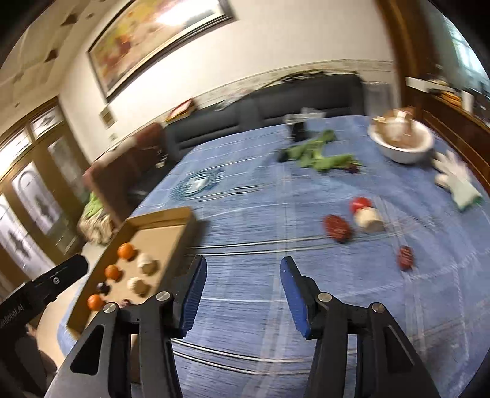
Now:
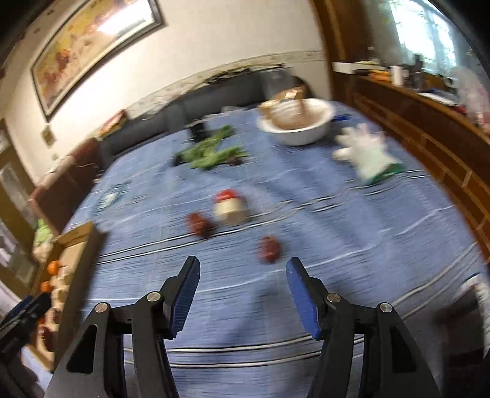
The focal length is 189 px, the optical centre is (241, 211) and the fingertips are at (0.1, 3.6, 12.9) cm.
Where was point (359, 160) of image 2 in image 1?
[453, 187]
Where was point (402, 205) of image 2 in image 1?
[483, 233]
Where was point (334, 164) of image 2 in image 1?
[436, 188]
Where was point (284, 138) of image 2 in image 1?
[390, 154]
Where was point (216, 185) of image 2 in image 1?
[342, 190]
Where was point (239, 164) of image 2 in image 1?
[354, 172]
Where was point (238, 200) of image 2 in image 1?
[375, 210]
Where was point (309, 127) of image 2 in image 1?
[417, 149]
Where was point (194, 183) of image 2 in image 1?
[314, 184]
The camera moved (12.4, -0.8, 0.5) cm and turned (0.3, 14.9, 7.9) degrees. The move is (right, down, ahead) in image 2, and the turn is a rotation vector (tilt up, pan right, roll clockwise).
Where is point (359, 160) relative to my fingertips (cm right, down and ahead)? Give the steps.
In image 1: (453, 187)
Lens distortion: too large to triangulate
Estimated depth ≈ 23.7 cm
Right of the camera ≈ 17.7 cm
Down from the camera ≈ -7.7 cm
From the fingertips = (right, down, depth) − fingertips = (17.7, -7.7, 23.7) − (0.1, 3.6, 12.9) = (17.6, -11.3, 10.8) cm
Is that point where the fingertips would close? no
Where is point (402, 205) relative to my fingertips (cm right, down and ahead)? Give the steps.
In image 1: (483, 233)
Lens distortion: too large to triangulate
Estimated depth ≈ 17.5 cm
Right of the camera ≈ 20.5 cm
Down from the camera ≈ -0.7 cm
From the fingertips = (right, down, depth) − fingertips = (20.5, -0.7, 17.5) − (0.1, 3.6, 12.9) = (20.4, -4.3, 4.6) cm
Is that point where the fingertips would close? no
